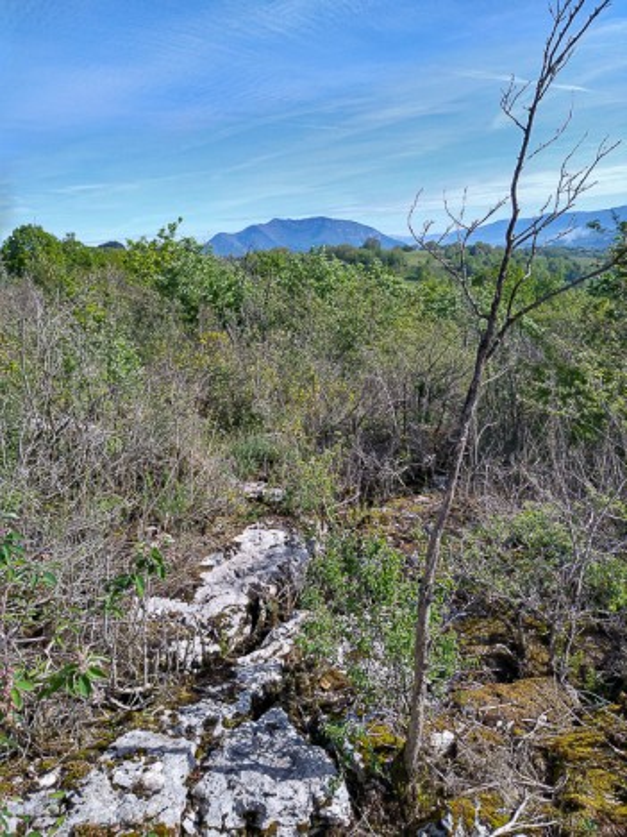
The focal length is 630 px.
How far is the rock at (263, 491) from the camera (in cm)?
563.7
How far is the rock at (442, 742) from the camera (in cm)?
294.3
